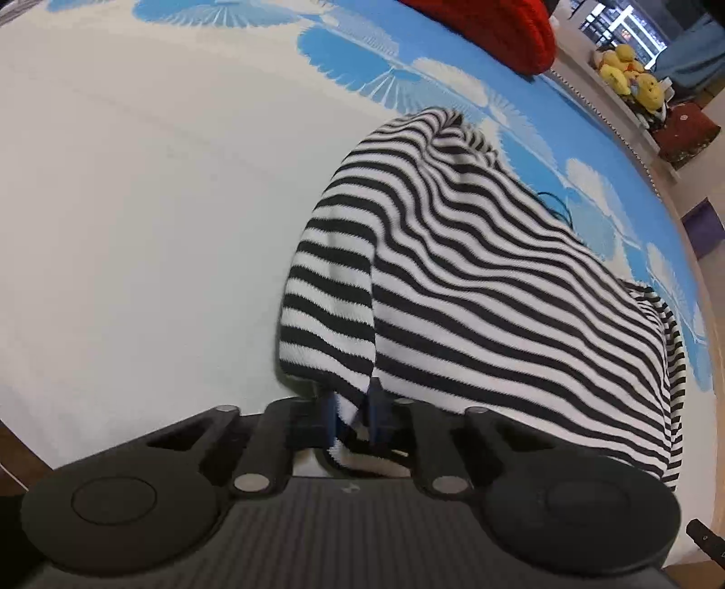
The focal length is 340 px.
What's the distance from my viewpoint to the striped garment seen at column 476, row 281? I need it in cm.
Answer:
18.7
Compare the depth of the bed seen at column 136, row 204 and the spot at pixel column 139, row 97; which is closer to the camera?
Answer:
bed seen at column 136, row 204
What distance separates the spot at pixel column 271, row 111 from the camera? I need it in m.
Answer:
0.234
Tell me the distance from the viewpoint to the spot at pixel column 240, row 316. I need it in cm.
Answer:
16.3
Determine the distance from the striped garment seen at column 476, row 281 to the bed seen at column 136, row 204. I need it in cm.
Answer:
20.6
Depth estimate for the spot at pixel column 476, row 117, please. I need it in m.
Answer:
0.370
